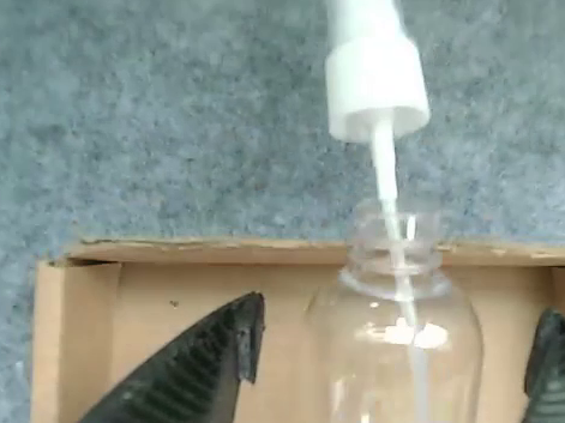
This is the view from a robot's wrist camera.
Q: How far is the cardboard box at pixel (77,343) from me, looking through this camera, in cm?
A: 13cm
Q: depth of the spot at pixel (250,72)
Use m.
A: 0.17m
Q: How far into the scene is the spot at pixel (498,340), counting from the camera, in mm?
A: 171mm
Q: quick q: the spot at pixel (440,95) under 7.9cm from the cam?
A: Nope
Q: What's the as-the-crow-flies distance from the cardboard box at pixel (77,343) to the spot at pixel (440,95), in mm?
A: 129mm
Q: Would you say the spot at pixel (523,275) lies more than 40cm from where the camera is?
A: Nope
